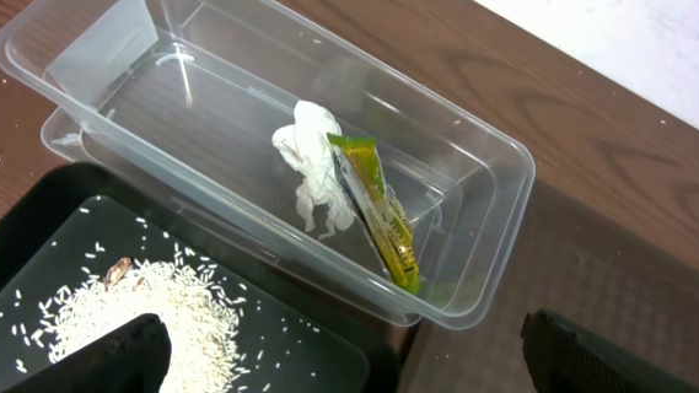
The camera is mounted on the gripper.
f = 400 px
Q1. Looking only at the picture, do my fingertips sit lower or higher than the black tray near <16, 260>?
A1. lower

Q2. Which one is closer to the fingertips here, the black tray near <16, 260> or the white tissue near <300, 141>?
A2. white tissue

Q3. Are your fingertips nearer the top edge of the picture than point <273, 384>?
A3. yes

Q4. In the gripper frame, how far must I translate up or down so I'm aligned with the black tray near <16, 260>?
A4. down 9.0 cm

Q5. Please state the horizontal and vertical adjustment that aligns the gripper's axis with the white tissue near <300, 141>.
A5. left 3.3 cm, down 2.9 cm

